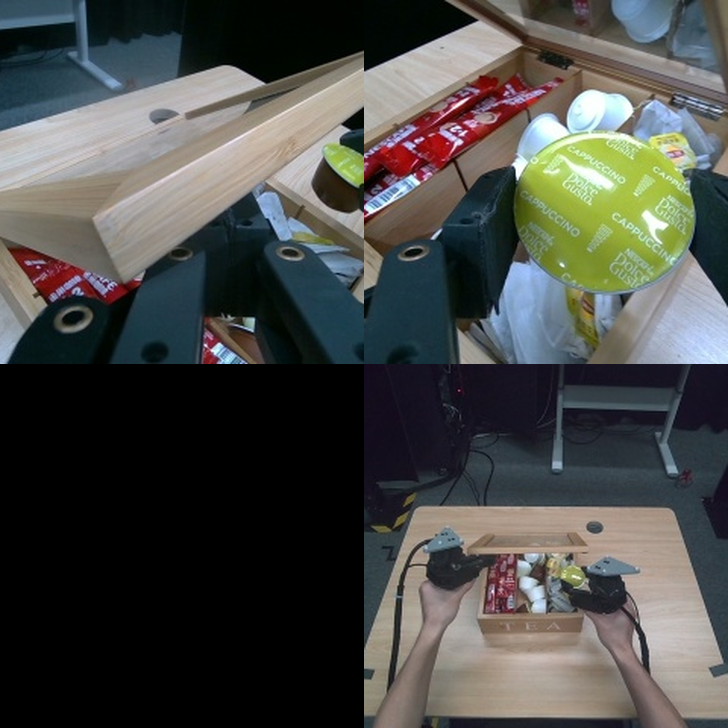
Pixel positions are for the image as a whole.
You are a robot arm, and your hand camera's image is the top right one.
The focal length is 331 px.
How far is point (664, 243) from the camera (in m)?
0.08
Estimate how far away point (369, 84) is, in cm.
43.1
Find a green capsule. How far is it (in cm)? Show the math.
Pixel: (604, 208)
Endpoints: (514, 211), (693, 211)
Apparent span = 693 - 514 = 179 px
Real span ≈ 4.7 cm
Distance from the camera = focal length * real span / apparent span = 331 * 4.7 / 179 = 8.7 cm
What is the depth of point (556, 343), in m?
0.13
